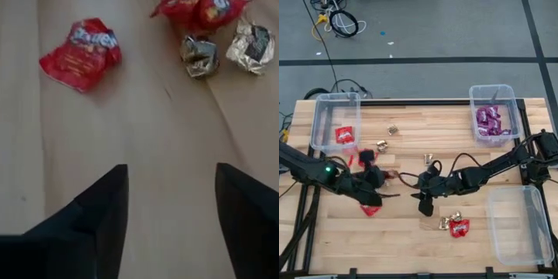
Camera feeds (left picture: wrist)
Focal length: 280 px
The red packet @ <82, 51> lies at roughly 25.1 centimeters from the camera.
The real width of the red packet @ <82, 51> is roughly 6.5 centimeters.
